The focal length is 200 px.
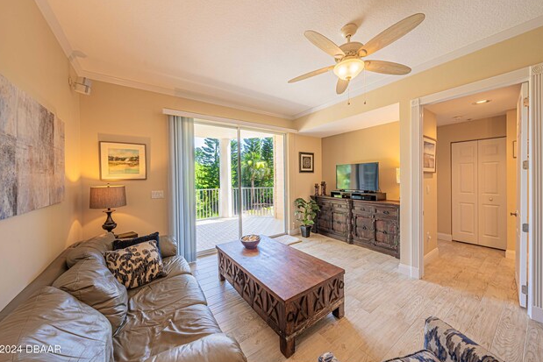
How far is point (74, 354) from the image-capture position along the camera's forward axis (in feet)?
2.68

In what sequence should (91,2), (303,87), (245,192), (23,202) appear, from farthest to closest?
(245,192) → (303,87) → (91,2) → (23,202)

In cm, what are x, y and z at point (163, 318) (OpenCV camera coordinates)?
(-74, 94, 138)

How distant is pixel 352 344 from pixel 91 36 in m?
3.68

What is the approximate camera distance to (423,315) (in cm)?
196

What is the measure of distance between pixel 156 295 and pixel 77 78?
2520 millimetres

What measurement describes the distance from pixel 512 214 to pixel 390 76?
227 centimetres

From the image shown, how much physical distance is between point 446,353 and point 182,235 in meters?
3.10

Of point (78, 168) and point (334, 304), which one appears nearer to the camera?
point (334, 304)

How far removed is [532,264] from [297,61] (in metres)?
3.11

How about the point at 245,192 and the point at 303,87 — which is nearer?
the point at 303,87

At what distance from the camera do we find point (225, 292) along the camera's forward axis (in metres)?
2.41

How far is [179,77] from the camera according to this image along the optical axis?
2788 mm

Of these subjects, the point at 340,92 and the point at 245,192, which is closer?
the point at 340,92

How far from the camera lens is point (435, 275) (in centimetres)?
269

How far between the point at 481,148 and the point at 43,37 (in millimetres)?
6066

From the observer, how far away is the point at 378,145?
13.5 ft

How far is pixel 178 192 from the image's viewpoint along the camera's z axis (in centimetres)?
311

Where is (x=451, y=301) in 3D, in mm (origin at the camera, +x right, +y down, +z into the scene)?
(1918, 1282, 2162)

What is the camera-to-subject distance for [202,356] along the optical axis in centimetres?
91

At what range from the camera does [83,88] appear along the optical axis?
89.3 inches

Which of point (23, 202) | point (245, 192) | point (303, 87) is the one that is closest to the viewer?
point (23, 202)

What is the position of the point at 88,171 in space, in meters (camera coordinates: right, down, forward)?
(-2.36, -0.12, 2.58)
